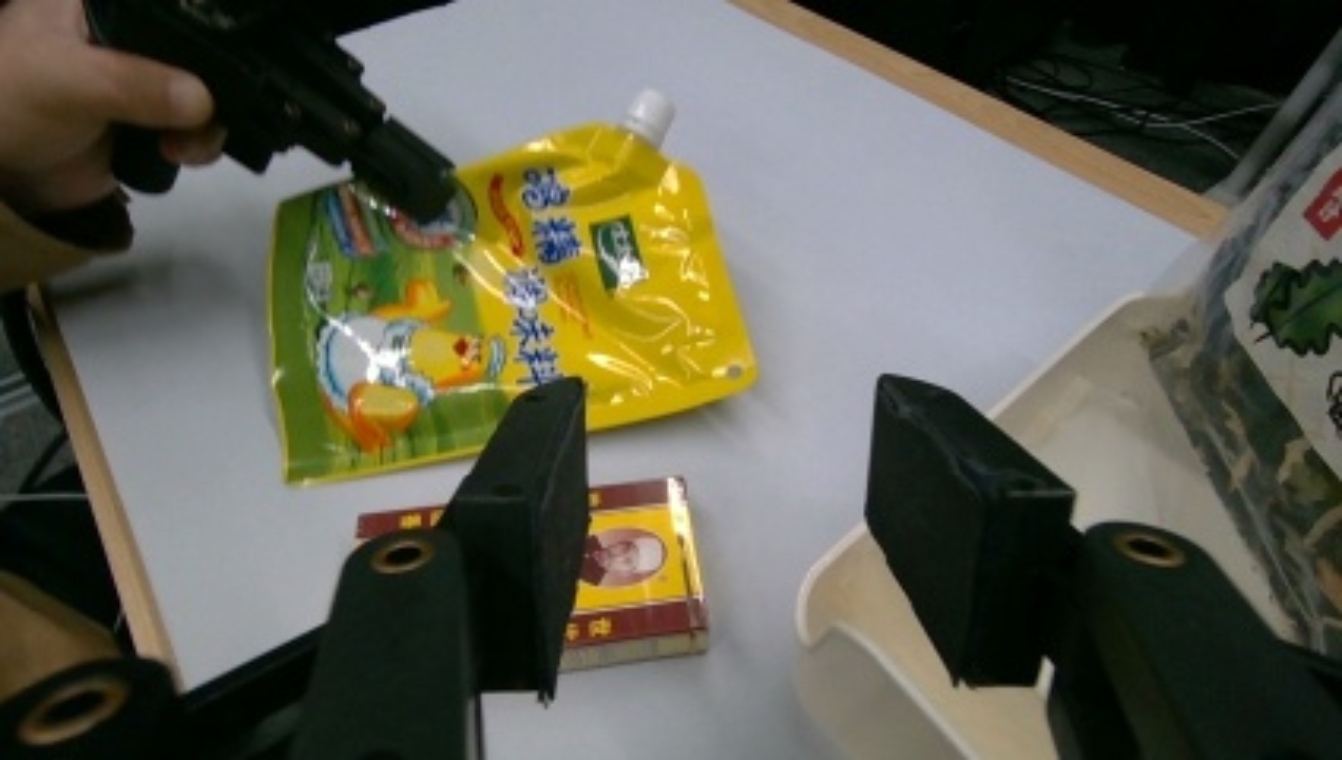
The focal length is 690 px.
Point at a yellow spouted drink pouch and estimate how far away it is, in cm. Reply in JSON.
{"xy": [561, 280], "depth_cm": 30.4}
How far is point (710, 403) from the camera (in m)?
0.309
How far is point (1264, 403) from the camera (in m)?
0.207
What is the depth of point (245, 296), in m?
0.351
